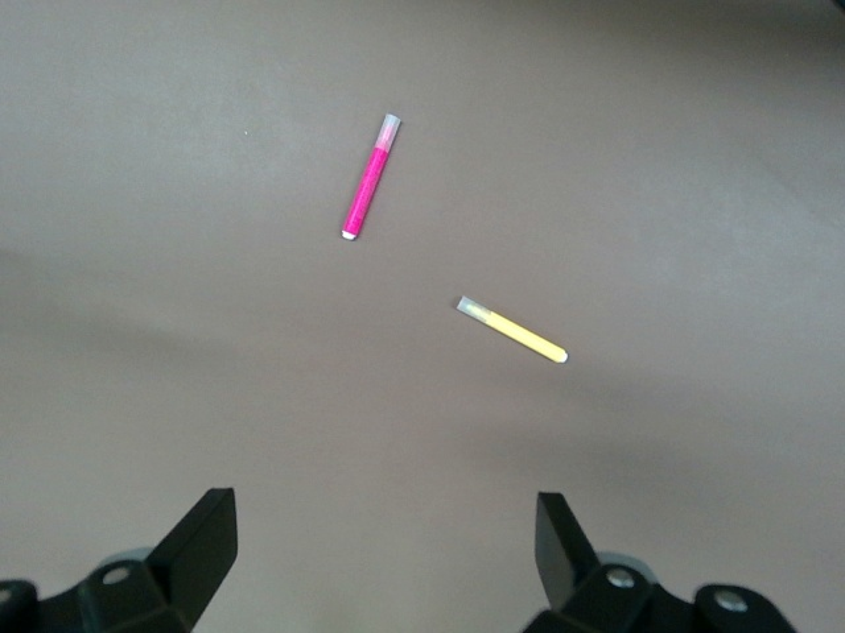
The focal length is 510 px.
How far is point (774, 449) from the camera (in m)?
0.585
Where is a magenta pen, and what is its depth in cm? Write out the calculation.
Position in the image: (376, 161)
Edges: (347, 239), (394, 116)
Size in pixels = √((394 − 347)² + (239 − 116)²) = 132 px
Actual size ≈ 13.6 cm
Depth = focal length × actual size ÷ size in pixels = 510 × 13.6 ÷ 132 = 52.5 cm
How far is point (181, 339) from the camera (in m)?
0.570
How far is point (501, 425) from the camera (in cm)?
58.3
